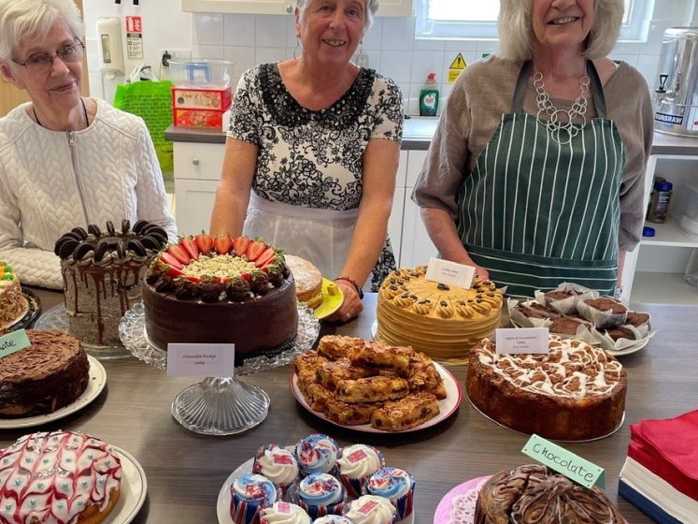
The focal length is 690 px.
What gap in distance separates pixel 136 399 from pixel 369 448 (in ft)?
1.68

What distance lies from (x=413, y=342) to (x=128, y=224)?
70 centimetres

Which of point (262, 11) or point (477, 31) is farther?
point (477, 31)

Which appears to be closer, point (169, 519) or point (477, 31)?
point (169, 519)

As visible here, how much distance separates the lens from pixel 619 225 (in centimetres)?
224

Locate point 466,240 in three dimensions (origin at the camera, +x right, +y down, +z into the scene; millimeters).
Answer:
(355, -67, 2149)

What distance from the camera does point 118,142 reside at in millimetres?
2115

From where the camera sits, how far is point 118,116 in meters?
2.15

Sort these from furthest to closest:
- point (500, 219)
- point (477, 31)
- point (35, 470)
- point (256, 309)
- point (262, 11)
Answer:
1. point (477, 31)
2. point (262, 11)
3. point (500, 219)
4. point (256, 309)
5. point (35, 470)

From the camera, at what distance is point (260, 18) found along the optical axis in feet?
12.7

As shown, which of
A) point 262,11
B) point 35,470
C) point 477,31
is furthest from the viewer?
point 477,31

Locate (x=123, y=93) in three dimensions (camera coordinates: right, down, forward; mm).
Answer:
(-1237, -927, 3709)

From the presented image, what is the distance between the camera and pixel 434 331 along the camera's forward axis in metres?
1.53

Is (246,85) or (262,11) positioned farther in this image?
(262,11)

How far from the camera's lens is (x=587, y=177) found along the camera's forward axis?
6.63 ft

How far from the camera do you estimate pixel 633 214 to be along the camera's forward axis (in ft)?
7.30

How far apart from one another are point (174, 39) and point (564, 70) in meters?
2.58

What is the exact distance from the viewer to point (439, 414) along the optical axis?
1.32 m

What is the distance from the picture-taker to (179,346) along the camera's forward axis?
1152 mm

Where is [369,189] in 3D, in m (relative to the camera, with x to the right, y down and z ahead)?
(0.06, -0.22, 2.11)

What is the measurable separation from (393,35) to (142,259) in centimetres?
291

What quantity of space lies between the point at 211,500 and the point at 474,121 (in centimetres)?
136

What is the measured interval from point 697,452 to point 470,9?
3500 millimetres
